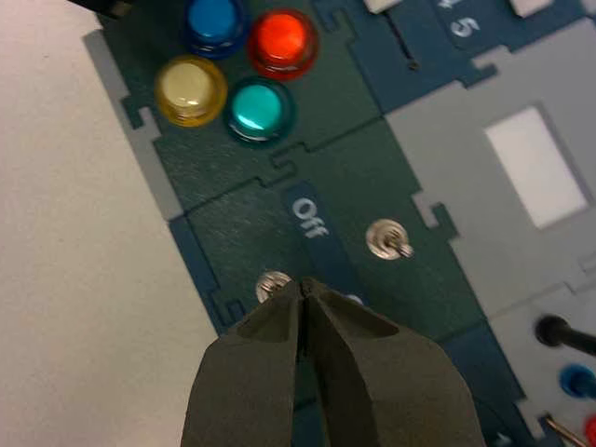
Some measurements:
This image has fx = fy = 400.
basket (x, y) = Not in the image
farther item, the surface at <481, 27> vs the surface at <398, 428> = The surface at <481, 27>
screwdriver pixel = Not in frame
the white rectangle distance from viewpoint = 17.9cm
